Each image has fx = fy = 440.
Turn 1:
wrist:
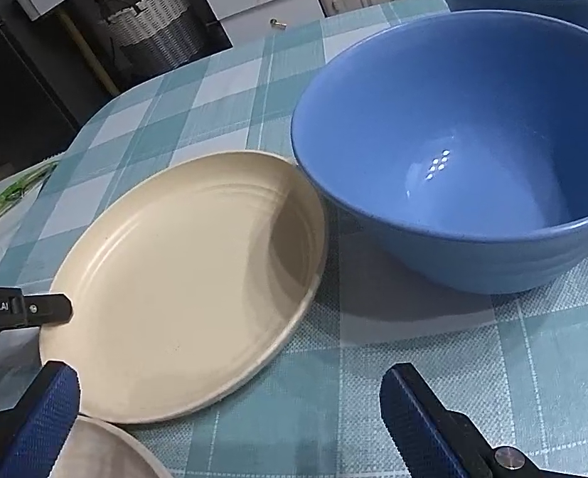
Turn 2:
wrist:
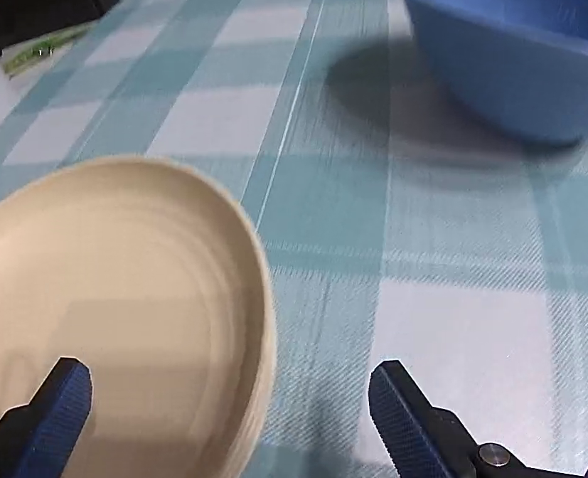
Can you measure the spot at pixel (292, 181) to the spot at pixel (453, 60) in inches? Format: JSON {"estimate_in": 4}
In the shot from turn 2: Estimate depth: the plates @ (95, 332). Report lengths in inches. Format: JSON {"estimate_in": 7}
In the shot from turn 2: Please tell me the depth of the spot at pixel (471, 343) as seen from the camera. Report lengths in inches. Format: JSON {"estimate_in": 6}
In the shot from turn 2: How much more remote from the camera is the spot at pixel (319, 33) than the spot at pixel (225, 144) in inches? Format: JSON {"estimate_in": 3}
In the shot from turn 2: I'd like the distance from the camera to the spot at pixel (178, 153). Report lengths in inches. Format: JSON {"estimate_in": 10}
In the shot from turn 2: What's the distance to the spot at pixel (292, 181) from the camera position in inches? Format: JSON {"estimate_in": 9}
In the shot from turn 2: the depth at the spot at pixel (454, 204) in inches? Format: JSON {"estimate_in": 8}
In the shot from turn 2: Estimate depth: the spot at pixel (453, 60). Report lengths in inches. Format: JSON {"estimate_in": 7}
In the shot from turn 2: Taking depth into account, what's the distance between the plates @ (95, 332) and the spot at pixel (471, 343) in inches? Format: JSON {"estimate_in": 6}
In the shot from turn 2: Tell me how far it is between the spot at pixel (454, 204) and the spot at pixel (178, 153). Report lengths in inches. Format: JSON {"estimate_in": 6}
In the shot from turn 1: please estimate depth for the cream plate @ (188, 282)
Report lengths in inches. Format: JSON {"estimate_in": 10}
